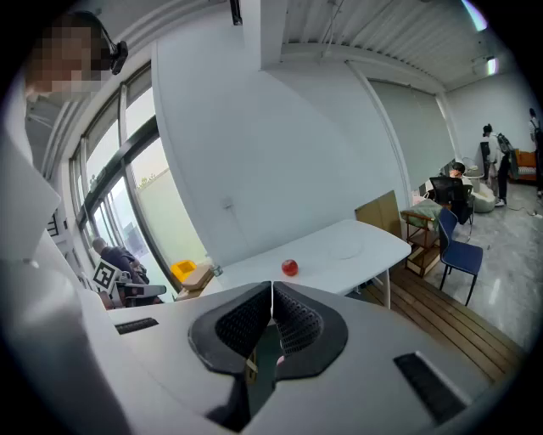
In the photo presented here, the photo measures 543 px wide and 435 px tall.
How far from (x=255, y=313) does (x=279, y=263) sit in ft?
2.25

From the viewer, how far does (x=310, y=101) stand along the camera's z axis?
921 mm

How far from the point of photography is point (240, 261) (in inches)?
40.84

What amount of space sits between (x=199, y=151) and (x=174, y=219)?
883 mm

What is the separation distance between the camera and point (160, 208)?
127.9 centimetres

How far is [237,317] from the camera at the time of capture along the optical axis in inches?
2.56

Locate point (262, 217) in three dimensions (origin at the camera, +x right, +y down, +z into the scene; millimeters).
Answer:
(-89, 1, 1044)

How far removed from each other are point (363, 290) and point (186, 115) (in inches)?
93.29

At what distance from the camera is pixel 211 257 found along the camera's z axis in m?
1.05

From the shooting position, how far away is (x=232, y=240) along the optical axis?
1.05 m

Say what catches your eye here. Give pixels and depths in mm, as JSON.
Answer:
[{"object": "apple", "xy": [290, 267], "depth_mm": 565}, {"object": "plate", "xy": [344, 251], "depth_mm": 565}]

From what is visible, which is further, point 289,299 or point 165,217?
point 165,217

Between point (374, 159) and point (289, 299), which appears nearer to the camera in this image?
point (289, 299)

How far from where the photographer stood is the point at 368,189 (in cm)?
107.0

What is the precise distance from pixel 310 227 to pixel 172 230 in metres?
1.56

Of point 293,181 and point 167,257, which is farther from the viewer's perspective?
point 167,257

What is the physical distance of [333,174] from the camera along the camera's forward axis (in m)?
1.03

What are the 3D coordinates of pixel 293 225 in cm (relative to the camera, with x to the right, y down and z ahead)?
(16.5, 6.6, 106.7)
